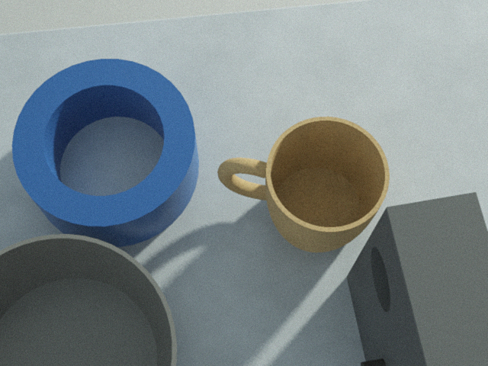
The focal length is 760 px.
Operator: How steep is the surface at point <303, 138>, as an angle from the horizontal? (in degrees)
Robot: about 88°
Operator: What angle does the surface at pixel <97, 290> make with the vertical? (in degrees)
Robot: about 90°
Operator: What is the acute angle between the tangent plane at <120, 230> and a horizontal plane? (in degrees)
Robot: about 90°
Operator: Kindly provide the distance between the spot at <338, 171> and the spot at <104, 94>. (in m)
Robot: about 0.164 m
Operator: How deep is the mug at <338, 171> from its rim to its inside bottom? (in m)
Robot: about 0.065 m
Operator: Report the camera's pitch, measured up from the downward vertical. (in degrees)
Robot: about 20°
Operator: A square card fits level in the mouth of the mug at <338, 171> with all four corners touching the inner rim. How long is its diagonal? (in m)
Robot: about 0.067 m
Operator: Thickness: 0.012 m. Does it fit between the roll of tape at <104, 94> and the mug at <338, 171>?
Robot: yes
